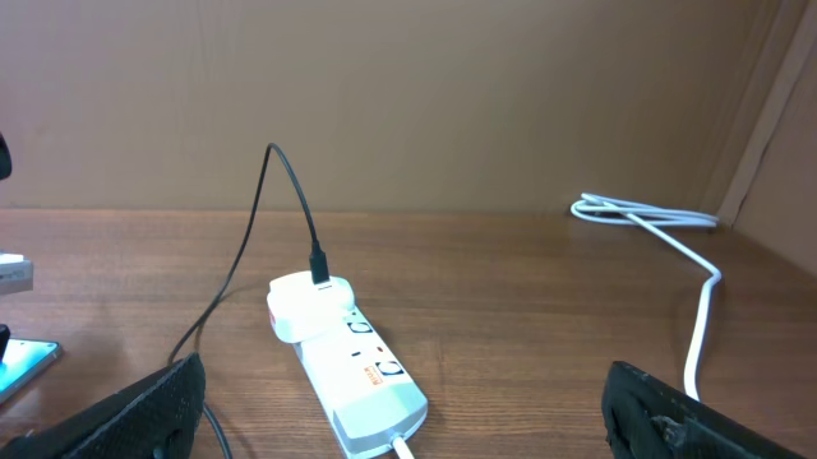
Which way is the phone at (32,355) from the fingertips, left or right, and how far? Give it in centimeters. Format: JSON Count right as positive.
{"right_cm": -30}
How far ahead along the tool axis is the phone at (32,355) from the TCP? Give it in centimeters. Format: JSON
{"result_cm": 19}
